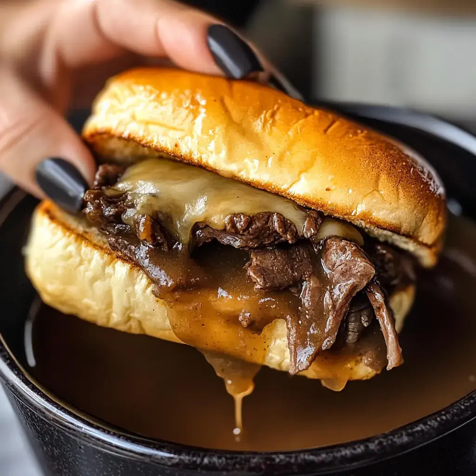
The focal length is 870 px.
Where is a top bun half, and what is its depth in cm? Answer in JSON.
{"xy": [274, 151], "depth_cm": 25.6}
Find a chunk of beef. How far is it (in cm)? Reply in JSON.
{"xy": [314, 289], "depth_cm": 25.6}
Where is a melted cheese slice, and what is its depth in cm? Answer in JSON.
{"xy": [206, 198], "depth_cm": 26.1}
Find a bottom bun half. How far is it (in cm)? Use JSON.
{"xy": [133, 298], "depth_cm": 27.1}
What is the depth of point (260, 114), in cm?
26.3
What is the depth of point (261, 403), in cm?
28.6
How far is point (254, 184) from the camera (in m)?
0.26
